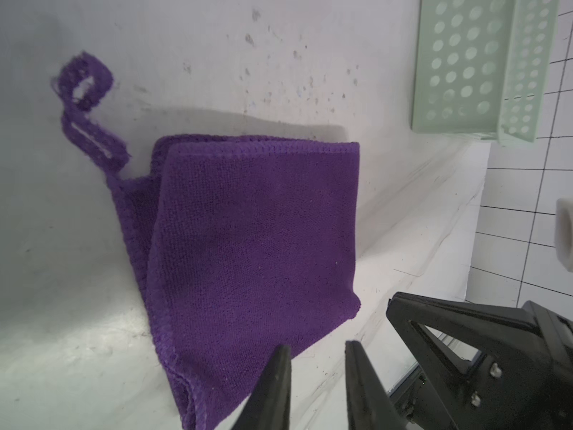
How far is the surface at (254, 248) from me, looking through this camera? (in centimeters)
It's roughly 14.4 centimeters from the lens.
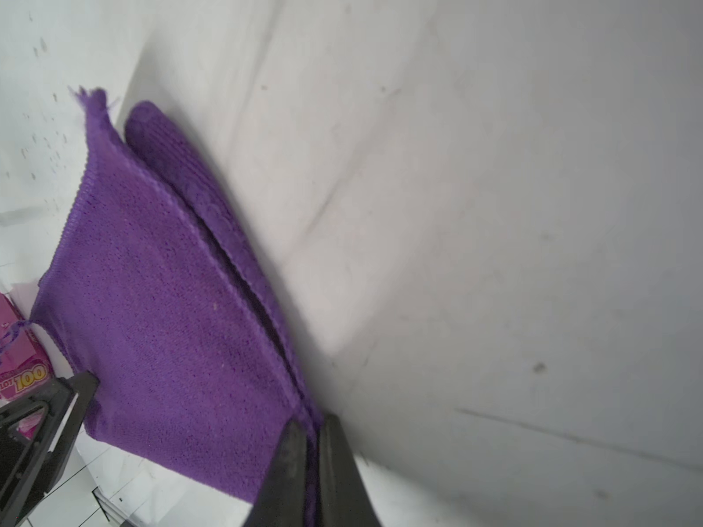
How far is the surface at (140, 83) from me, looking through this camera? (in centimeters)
It's roughly 8.6 centimeters from the lens.
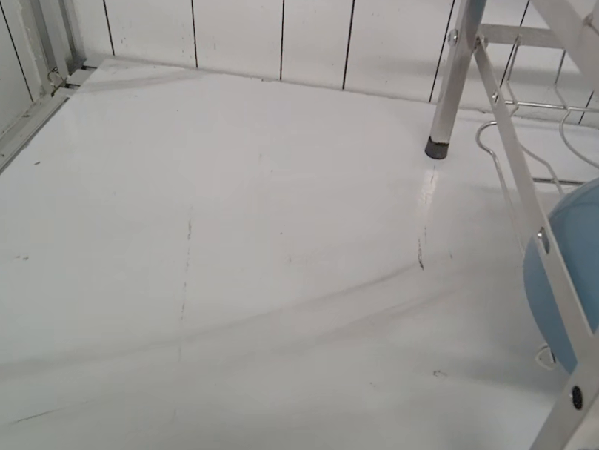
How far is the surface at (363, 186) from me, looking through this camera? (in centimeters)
It's roughly 33.2 centimeters from the lens.
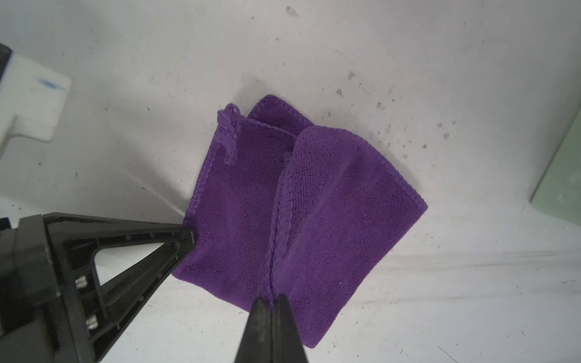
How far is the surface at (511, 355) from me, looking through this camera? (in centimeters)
It's roughly 25.4 centimeters from the lens.
